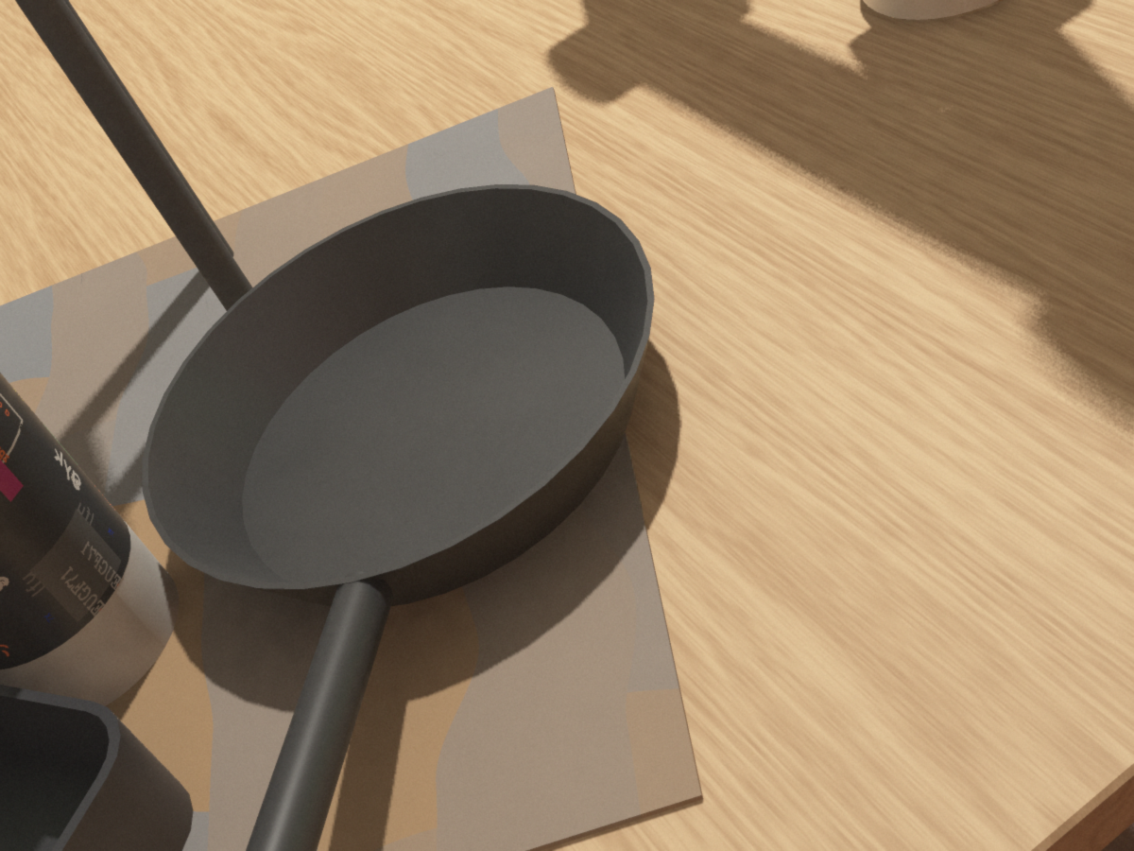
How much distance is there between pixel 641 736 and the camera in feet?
1.845

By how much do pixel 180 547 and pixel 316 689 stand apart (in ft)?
0.420

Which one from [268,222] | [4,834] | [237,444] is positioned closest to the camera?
[4,834]

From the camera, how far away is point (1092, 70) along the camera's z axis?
731 millimetres

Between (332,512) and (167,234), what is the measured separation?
1.015 ft

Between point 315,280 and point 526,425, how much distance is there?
0.501ft

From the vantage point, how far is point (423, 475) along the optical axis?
2.279ft

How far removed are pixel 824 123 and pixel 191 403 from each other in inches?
13.04

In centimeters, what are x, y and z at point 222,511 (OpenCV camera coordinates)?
(-15.4, 3.8, 71.3)

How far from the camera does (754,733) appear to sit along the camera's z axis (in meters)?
0.549

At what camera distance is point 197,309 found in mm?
862

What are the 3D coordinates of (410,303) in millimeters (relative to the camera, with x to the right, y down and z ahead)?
(-77, -60, 784)

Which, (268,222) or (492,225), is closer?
(492,225)

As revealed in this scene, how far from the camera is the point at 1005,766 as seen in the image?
0.507 metres

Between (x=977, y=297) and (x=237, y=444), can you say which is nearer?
(x=977, y=297)

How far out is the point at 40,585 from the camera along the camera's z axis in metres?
0.630

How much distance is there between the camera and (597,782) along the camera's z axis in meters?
0.555

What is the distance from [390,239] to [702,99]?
183 millimetres

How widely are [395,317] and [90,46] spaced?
18.7 centimetres

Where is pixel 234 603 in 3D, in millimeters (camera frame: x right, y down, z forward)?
(-143, 77, 688)

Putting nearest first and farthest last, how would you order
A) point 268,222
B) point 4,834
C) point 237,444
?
point 4,834 < point 237,444 < point 268,222

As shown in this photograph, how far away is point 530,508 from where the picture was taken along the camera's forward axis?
611mm

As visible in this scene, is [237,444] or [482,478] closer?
[482,478]
